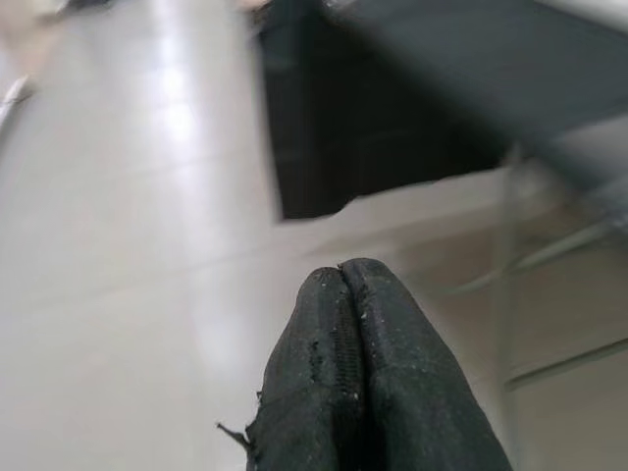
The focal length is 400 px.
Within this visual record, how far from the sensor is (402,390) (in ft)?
0.197

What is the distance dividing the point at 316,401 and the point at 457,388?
2.2cm

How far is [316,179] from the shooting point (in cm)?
93.8

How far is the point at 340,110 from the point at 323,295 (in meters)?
0.801

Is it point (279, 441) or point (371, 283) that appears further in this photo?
point (371, 283)

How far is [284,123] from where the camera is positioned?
0.829 meters

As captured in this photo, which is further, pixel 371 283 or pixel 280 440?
pixel 371 283

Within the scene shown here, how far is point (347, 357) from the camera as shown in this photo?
0.065m

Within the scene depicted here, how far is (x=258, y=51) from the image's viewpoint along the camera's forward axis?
756 millimetres

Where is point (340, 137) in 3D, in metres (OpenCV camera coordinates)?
(0.050, -0.213, 0.876)

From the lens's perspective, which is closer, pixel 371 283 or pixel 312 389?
pixel 312 389

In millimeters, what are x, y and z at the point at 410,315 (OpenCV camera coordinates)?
(17, 15, 73)

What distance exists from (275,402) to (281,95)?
0.794 m

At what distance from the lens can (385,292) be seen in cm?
7.9

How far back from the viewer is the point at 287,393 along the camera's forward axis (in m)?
0.062

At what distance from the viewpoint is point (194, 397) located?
862 mm

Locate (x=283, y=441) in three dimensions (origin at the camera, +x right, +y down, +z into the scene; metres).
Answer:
(-0.005, 0.030, 0.058)

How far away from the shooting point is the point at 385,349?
0.215 ft

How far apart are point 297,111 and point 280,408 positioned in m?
0.804

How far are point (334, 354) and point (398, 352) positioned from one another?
1.0 cm
